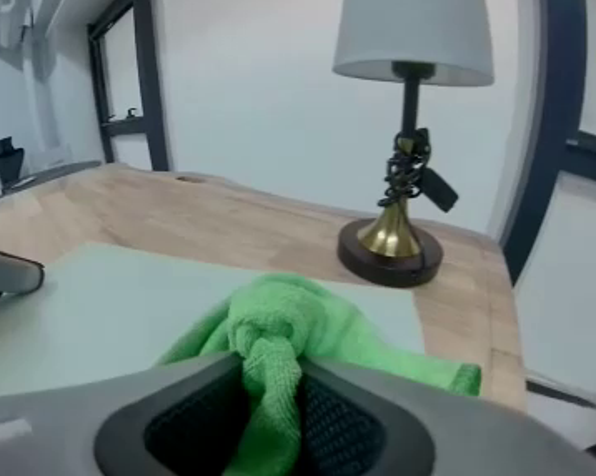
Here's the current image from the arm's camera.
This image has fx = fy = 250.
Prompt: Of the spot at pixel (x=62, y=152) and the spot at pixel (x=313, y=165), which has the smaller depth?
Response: the spot at pixel (x=313, y=165)

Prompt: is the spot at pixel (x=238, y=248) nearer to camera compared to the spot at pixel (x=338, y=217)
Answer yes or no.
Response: yes

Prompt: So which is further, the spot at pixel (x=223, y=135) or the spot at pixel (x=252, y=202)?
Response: the spot at pixel (x=223, y=135)

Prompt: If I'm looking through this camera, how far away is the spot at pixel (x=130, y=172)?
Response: approx. 746 mm

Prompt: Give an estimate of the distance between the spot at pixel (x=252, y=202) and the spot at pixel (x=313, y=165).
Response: approx. 451 mm

